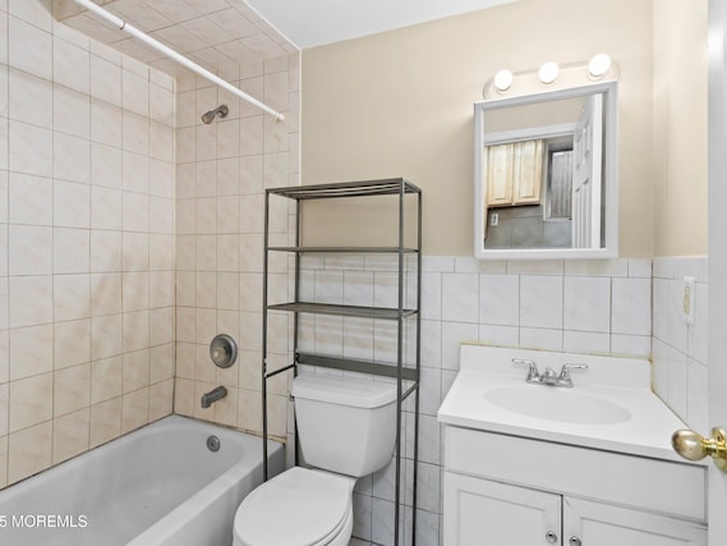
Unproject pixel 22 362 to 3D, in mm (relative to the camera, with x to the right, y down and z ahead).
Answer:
(-1314, 345, 1548)

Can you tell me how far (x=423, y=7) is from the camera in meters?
1.55

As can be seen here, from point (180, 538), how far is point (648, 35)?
7.55 ft

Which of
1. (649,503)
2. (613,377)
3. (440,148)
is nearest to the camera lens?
(649,503)

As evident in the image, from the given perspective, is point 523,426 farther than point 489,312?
No

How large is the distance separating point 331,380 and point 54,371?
1142mm

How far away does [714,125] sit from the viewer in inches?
25.0

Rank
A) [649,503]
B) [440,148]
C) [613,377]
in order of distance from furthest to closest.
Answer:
[440,148]
[613,377]
[649,503]

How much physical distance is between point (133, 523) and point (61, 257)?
122cm

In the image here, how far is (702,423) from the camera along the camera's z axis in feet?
3.14

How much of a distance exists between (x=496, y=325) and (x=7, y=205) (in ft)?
6.21

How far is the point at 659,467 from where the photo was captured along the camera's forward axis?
950 mm

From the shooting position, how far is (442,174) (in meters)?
1.61

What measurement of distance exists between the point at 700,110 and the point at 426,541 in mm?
1770

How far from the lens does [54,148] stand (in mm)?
1641

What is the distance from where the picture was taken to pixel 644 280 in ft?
4.39

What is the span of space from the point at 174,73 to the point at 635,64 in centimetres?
211

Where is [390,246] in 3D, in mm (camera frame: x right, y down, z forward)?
(118, -116, 1711)

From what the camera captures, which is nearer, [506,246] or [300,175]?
[506,246]

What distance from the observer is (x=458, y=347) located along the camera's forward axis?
159cm

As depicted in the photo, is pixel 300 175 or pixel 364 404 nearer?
pixel 364 404

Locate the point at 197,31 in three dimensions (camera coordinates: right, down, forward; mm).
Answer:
(-722, -1052, 1738)

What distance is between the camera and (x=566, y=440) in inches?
40.0
